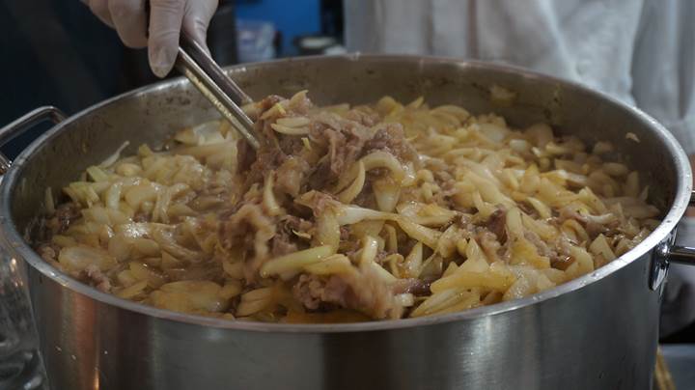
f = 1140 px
Question: How far is the metal tongs from me, looking through this camera?
Answer: The camera is 860 mm from the metal tongs.

Question: Which of these two is further from the camera: point (161,214), point (245,275)?
Answer: Point (161,214) is more distant.

Question: How far is the metal tongs at (215,86) away from point (245,275)?
Answer: ~183 mm

